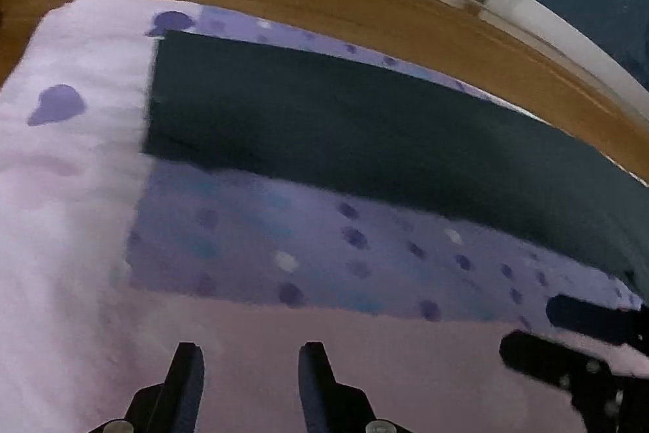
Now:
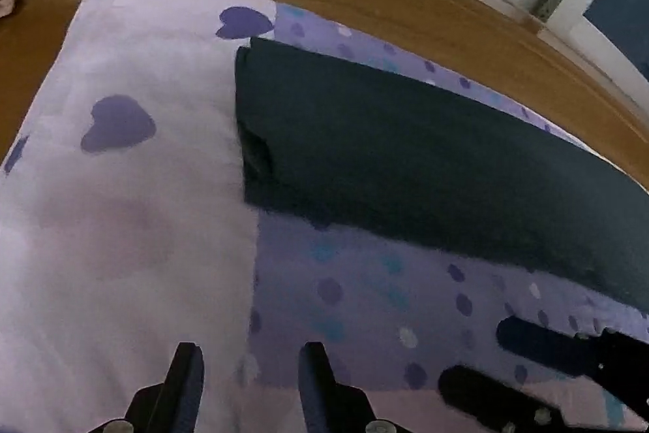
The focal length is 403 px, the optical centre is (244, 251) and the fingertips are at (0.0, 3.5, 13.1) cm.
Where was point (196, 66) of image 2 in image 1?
[125, 59]
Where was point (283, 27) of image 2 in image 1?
[204, 23]
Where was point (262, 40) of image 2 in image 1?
[184, 34]
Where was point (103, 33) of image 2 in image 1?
[56, 40]
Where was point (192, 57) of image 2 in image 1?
[123, 52]
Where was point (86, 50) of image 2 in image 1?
[41, 54]
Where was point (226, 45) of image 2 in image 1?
[151, 40]
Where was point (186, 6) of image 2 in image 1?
[125, 15]
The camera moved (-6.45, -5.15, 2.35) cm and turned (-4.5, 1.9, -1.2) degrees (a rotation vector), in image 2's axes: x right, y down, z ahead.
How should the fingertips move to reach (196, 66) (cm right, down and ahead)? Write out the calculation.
In image 1: (125, 59)
Lens distortion: too large to triangulate
Estimated depth ≈ 23.4 cm
Right of the camera ≈ -3.0 cm
Down from the camera ≈ -11.6 cm
Offset = (right, down, depth) - fingertips = (-3.0, -11.6, 23.4) - (0.0, 3.5, 13.1) = (-3.0, -15.1, 10.3) cm
Is that point where the fingertips would close? no
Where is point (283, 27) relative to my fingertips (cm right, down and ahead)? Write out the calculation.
In image 1: (204, 23)
Lens distortion: too large to triangulate
Estimated depth ≈ 26.2 cm
Right of the camera ≈ 2.9 cm
Down from the camera ≈ -16.5 cm
Offset = (right, down, depth) - fingertips = (2.9, -16.5, 26.2) - (0.0, 3.5, 13.1) = (2.9, -20.0, 13.1) cm
Is that point where the fingertips would close? no
